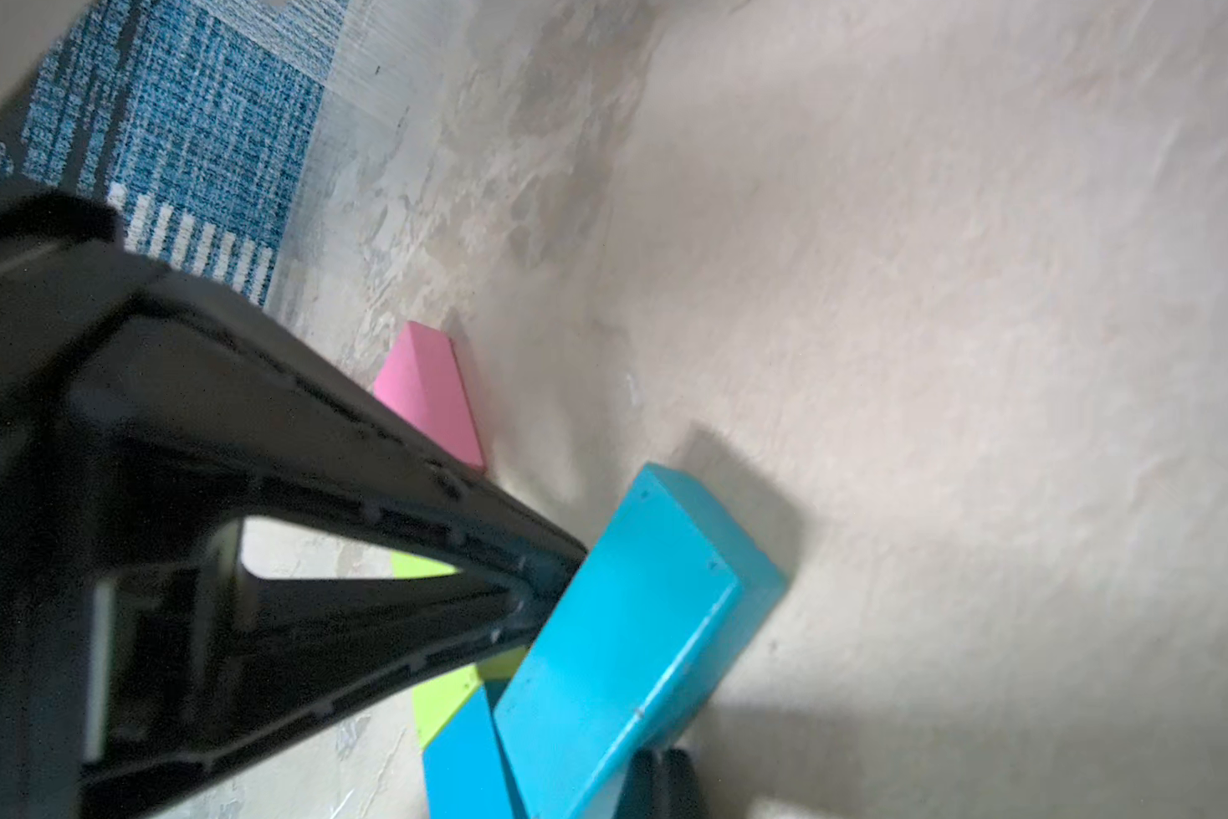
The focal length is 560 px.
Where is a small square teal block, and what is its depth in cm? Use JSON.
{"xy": [674, 592], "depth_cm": 8.9}
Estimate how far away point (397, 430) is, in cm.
9.6
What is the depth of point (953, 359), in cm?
8.2
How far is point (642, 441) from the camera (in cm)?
12.3
